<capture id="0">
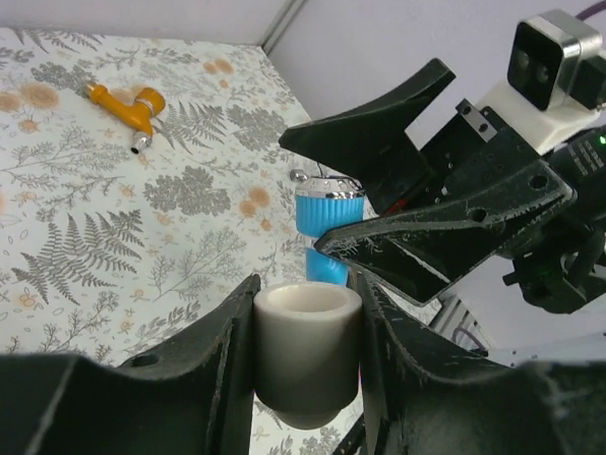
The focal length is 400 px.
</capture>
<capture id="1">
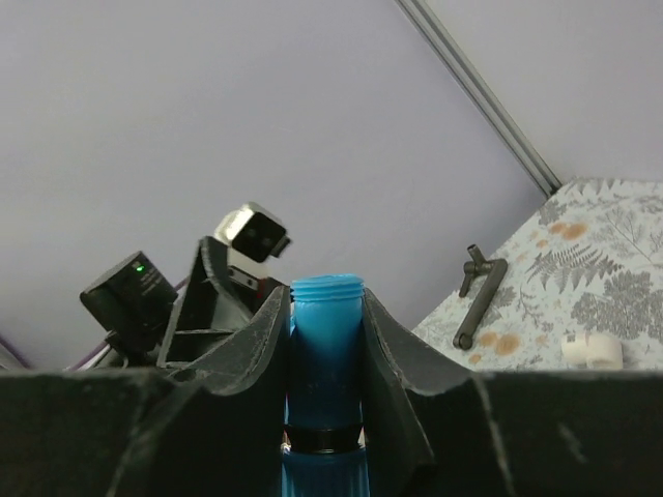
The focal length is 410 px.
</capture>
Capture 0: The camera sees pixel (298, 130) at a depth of 25.7 centimeters.
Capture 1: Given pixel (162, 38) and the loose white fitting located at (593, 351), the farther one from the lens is pixel (162, 38).
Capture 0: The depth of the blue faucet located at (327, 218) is 20.5 centimeters.
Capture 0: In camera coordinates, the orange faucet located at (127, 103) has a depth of 59.7 centimeters.
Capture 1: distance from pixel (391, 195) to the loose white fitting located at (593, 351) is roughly 46.1 centimeters
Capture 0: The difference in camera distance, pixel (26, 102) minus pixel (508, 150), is 28.0 centimeters.
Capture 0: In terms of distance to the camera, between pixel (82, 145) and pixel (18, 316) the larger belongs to pixel (82, 145).
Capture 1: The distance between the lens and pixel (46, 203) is 70.7 centimeters.
